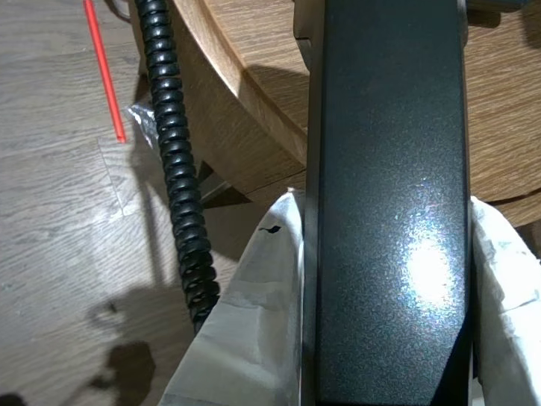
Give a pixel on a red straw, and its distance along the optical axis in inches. <104, 70>, 33.5 inches
